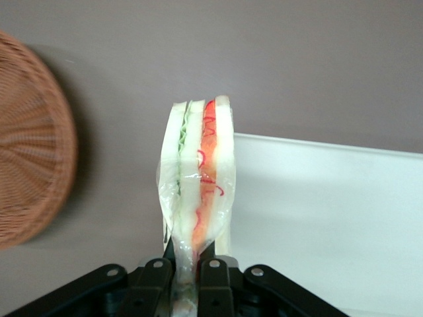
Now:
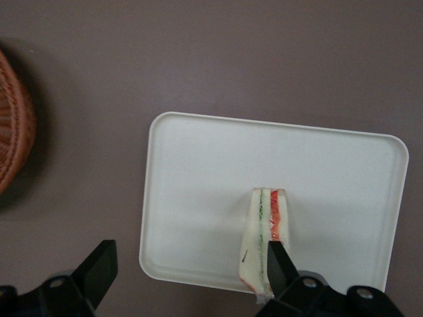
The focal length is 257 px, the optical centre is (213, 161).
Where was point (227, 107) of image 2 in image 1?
[292, 126]
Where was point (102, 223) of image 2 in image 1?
[153, 249]
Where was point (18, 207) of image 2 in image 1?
[59, 233]
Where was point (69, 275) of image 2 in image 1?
on the gripper
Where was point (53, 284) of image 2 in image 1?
on the gripper
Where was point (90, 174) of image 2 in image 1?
[140, 198]
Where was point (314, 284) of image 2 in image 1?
on the gripper
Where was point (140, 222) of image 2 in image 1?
hidden
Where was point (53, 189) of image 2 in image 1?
[98, 214]
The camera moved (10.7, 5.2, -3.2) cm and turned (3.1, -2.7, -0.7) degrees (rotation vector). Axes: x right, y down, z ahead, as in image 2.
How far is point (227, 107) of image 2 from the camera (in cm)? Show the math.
Same point in image 1: (292, 126)
Lens distortion: small
Corrected for the turn = (292, 126) rotated by (-3.1, 2.7, 0.7) degrees = (305, 141)
Shift in x = 305 − 227 = 78 px
Pixels from centre = 305 − 213 = 92 px
Depth = (focal length × move right − pixels from centre × move ahead) / shift = (257 × 10.7 − 92 × (-3.2)) / 78 = (2749.9 − (-294.4)) / 78 = 3044.3 / 78 = 39.0 cm
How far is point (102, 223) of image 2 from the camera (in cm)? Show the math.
Same point in image 1: (153, 249)
Lens distortion: small
Corrected for the turn = (153, 249) rotated by (-3.1, 2.7, 0.7) degrees = (163, 263)
Shift in x = 163 − 102 = 61 px
Pixels from centre = 163 − 213 = -50 px
Depth = (focal length × move right − pixels from centre × move ahead) / shift = (257 × 10.7 − (-50) × (-3.2)) / 61 = (2749.9 − 160) / 61 = 2589.9 / 61 = 42.5 cm
